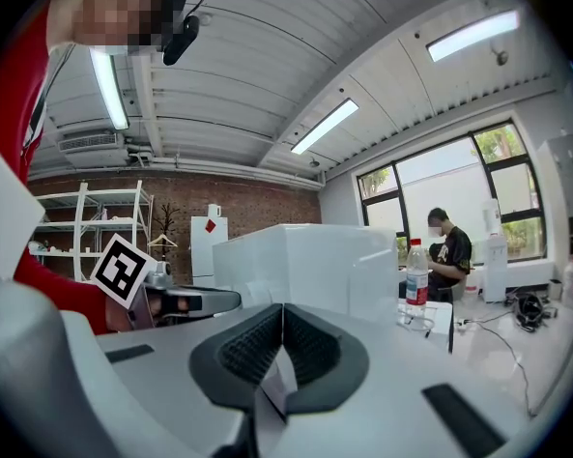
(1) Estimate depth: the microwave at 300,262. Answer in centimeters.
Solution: 11.1 cm
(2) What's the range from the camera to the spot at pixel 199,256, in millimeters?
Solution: 1762 mm
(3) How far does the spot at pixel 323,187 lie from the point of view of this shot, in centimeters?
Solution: 364.2 cm
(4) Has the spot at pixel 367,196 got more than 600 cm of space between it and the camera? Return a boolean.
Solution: False
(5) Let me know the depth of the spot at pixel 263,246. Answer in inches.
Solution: 5.3 in
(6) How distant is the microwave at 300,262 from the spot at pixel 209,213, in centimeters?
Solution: 225.6 cm
